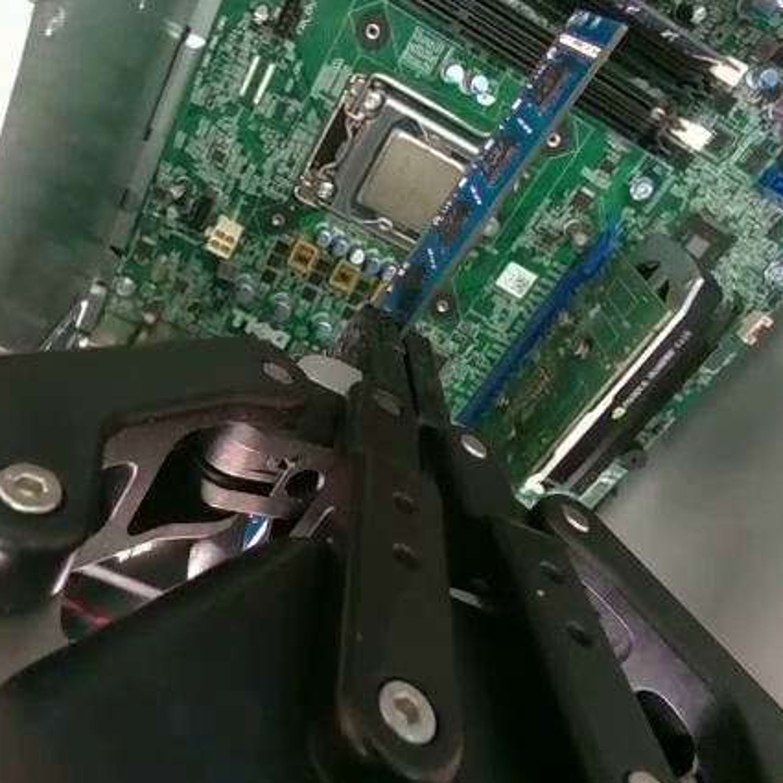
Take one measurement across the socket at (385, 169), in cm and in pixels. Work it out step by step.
True size ≈ 5.0 cm
Endpoints: (357, 223), (423, 97)
Size in pixels = √((423 − 357)² + (223 − 97)²) = 142 px
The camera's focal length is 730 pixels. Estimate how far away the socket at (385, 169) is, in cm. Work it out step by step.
Distance = focal length × true size / size in pixels = 730 × 5.0 / 142 = 25.7 cm
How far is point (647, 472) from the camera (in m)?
0.330
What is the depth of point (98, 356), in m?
0.099
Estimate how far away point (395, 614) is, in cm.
7.6
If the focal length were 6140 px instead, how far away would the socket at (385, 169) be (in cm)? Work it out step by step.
Distance = focal length × true size / size in pixels = 6140 × 5.0 / 142 = 216.2 cm
